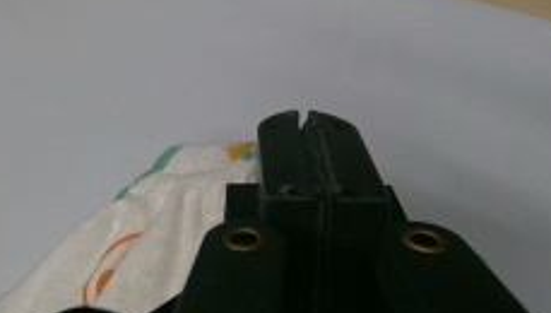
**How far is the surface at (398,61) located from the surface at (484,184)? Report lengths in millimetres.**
The distance is about 57 millimetres.

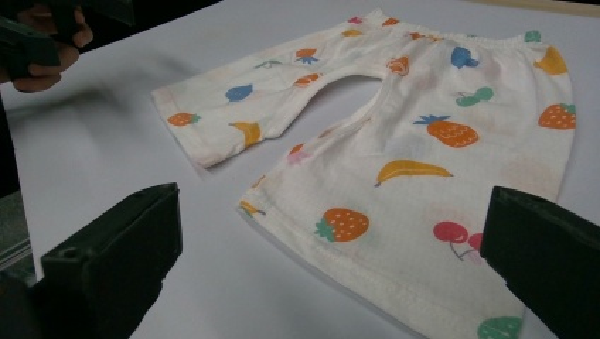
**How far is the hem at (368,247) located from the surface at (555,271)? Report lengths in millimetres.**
The distance is about 100 millimetres.

